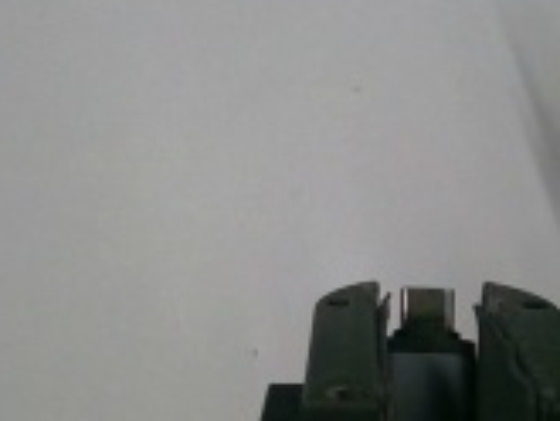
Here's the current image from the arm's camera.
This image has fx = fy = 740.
Input: What is the distance between the camera and point 368,212? (in centimetres)
Output: 18.0
Input: Work out how far point 110,348 is from the camera's viewpoint. (in centimetres)
Output: 17.4
Input: depth from camera for point 269,45
(in centimetres)
Output: 20.4
Input: Estimate depth: point 527,110. (in centimetres)
Output: 18.7
Input: What's the distance to point 205,137 from the camera position? (in centimetres)
Output: 19.5
Input: Distance of point 66,140 from the lens? (in centimetres)
Output: 20.0
Input: Is point 317,96 nearer than 45 cm to the camera or not?
Output: Yes.
